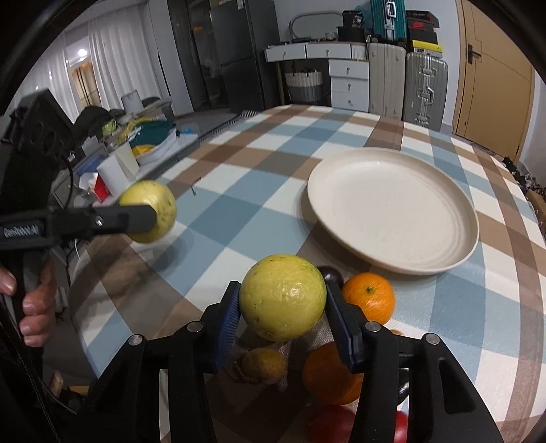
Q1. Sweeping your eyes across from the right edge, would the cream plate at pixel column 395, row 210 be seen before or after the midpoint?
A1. before

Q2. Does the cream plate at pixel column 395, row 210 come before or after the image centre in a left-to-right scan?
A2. after

